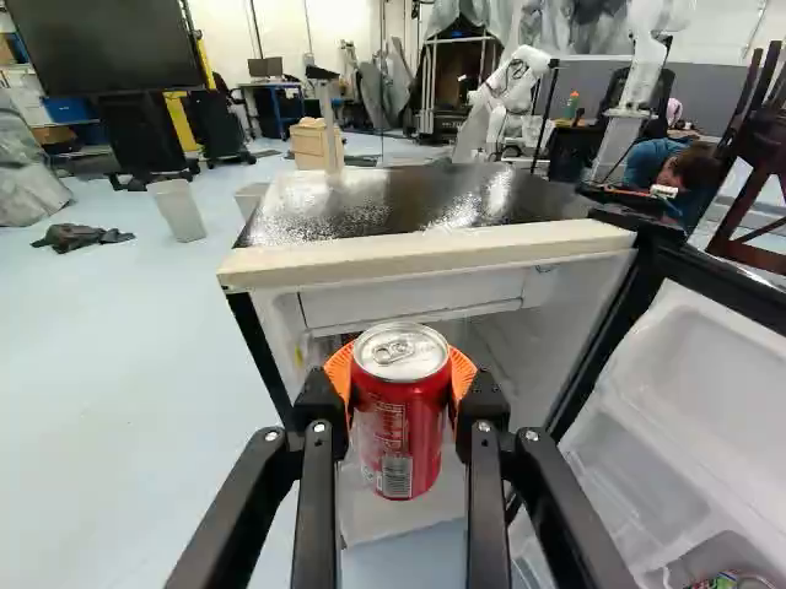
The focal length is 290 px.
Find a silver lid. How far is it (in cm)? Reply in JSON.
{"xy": [397, 352], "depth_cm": 16.3}
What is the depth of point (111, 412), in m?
1.02
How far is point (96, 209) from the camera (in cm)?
278.2
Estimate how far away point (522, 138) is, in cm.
223.5
